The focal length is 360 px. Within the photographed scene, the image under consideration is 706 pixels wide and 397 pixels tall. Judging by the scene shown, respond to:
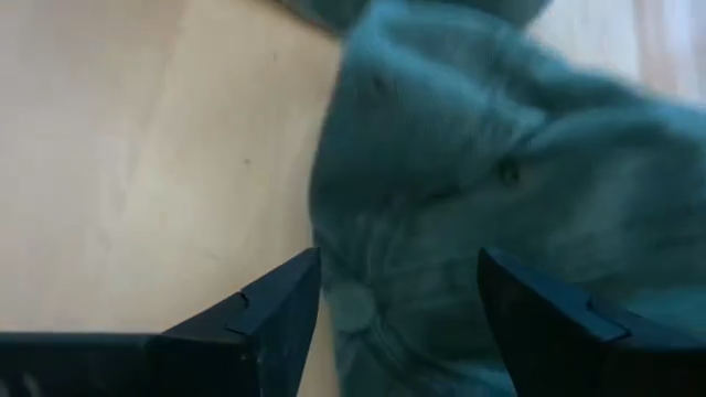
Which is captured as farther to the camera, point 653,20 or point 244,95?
point 653,20

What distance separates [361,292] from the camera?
12.9cm

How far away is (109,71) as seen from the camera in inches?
4.81

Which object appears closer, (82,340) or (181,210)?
(82,340)

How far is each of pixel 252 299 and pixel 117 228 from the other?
0.221 feet

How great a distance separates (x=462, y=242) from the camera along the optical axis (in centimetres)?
13.6

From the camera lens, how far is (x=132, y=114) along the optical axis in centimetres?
12.1

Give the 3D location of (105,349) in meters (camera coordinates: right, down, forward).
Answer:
(-0.025, 0.015, 0.036)

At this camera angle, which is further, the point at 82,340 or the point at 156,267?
the point at 156,267

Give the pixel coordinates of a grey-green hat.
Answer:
(484, 210)

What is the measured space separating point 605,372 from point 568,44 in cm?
20.5

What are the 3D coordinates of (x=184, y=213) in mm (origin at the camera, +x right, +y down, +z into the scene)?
(-57, 3, 118)

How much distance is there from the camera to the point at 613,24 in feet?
0.716

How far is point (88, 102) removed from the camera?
0.386ft

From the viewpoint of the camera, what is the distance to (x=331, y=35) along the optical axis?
154 mm

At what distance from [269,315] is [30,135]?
0.104 m

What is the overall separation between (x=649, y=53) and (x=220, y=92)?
0.837 ft

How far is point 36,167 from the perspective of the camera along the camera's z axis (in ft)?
0.357
